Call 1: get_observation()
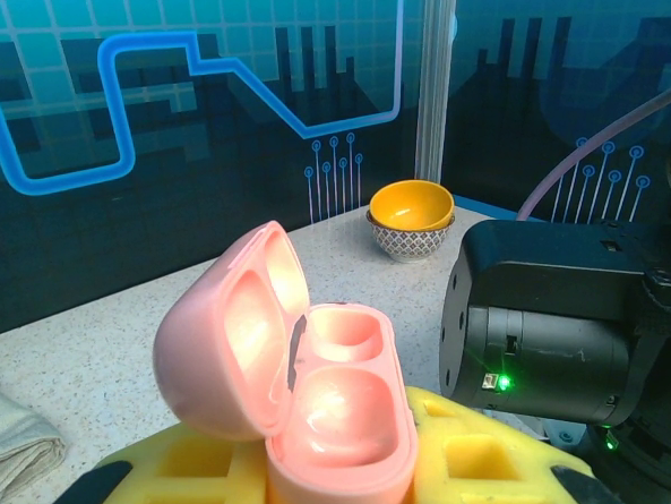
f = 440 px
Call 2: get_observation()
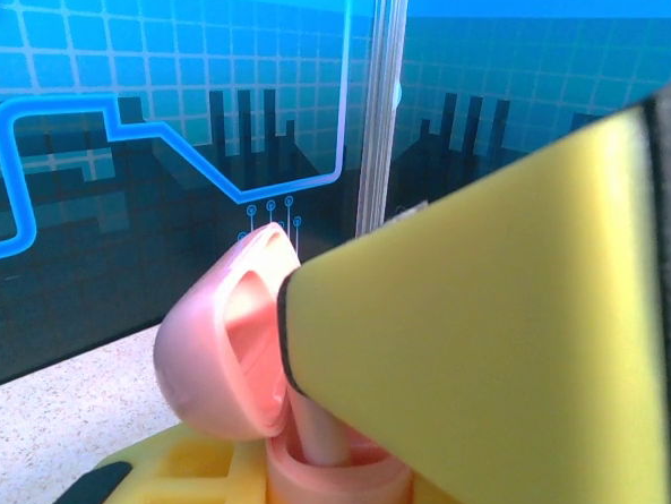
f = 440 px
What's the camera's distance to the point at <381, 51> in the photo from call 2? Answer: 720 mm
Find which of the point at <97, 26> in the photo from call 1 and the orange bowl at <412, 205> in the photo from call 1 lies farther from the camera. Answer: The orange bowl at <412, 205> in the photo from call 1
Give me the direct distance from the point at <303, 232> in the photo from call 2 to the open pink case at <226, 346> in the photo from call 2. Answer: 712 mm
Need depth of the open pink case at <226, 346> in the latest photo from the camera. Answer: 50 mm
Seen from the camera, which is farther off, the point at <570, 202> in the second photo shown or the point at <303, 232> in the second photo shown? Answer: The point at <303, 232> in the second photo shown
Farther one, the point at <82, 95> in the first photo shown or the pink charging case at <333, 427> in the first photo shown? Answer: The point at <82, 95> in the first photo shown
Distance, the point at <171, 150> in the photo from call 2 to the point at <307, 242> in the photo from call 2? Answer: 298 mm
